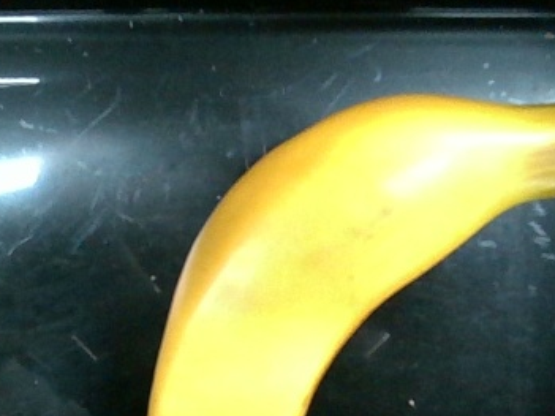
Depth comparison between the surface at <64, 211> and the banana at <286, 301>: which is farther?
I'd go with the surface at <64, 211>.

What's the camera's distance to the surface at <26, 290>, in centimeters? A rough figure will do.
Somewhere near 16 cm.

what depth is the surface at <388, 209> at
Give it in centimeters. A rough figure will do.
Looks like 12 cm.

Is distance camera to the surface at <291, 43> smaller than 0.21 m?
yes

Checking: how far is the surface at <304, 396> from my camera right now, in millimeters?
It's roughly 120 mm from the lens.

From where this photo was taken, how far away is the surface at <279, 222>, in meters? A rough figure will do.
0.12 m or so.

